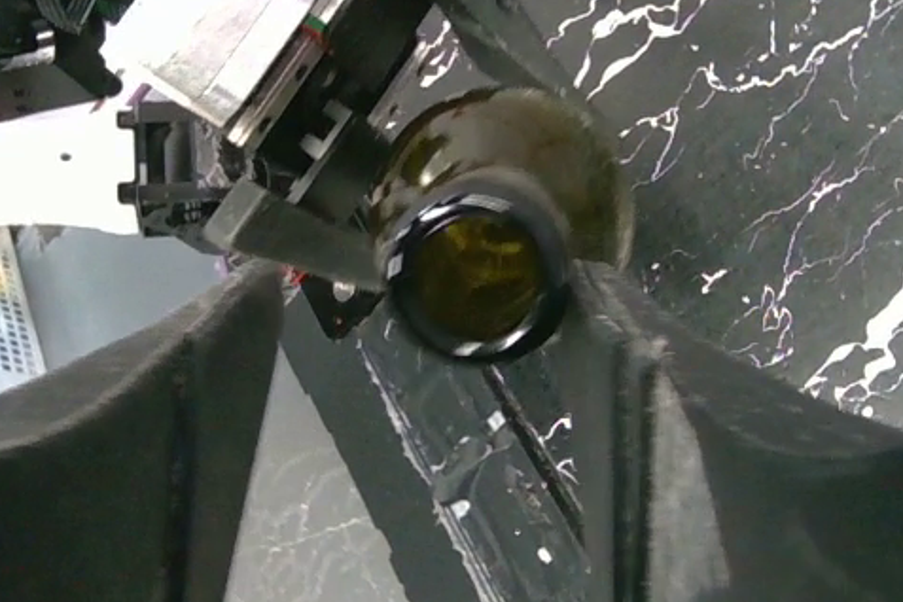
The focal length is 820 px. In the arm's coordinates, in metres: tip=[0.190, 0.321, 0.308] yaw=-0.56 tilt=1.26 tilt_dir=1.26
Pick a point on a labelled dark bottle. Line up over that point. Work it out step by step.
Labelled dark bottle: pixel (500, 201)
Spot straight below the gripper: (836, 369)
Offset right in the image ~ 0.022 m (measured parallel to the ground, though from here the point appears left of the landing spot)
Offset up in the image ~ 0.008 m
Image right, in the arm's axes = (cos(yaw), sin(yaw)) = (cos(-0.56), sin(-0.56)) = (0.847, -0.531)
Image up, in the arm's axes = (-sin(yaw), cos(yaw)) = (0.531, 0.847)
Move = offset right * image right + offset up * image up = 0.022 * (0.847, -0.531) + 0.008 * (0.531, 0.847) = (0.023, -0.005) m
Goal = tip + move = (0.190, 0.321) + (0.023, -0.005) = (0.213, 0.316) m
Distance to move = sqrt(0.023**2 + (-0.005)**2) = 0.024 m
Lined up before the move (within 0.02 m)? 0.024 >= 0.02, so no
